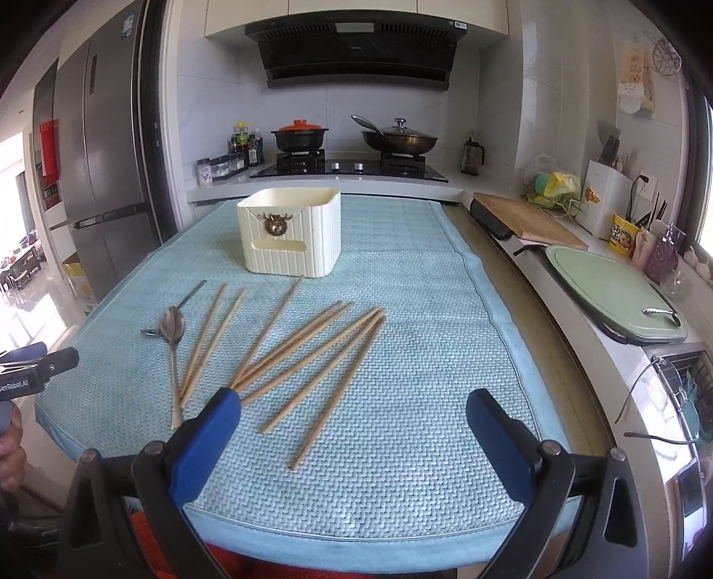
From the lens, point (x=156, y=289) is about 17 inches away.
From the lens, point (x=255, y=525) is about 6 inches away.
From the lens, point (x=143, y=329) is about 13 inches away.
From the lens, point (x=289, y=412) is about 10 inches away.
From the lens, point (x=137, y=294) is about 17 inches away.
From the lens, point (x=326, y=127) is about 47 inches away.
